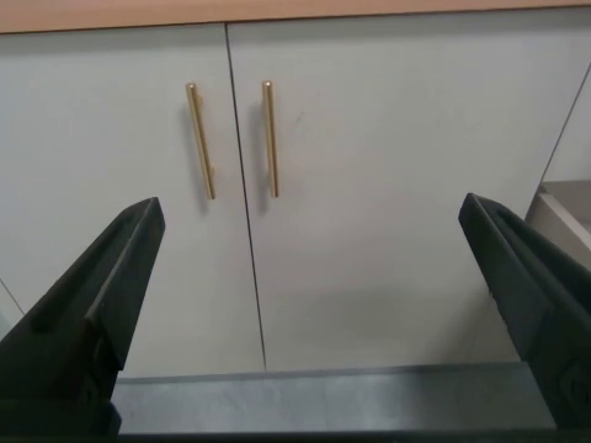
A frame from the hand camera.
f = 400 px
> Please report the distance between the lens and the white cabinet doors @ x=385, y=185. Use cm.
About 53cm.
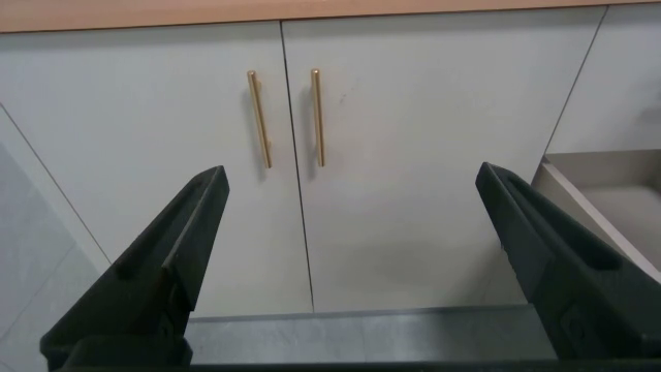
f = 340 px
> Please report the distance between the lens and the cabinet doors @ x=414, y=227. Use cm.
About 63cm.
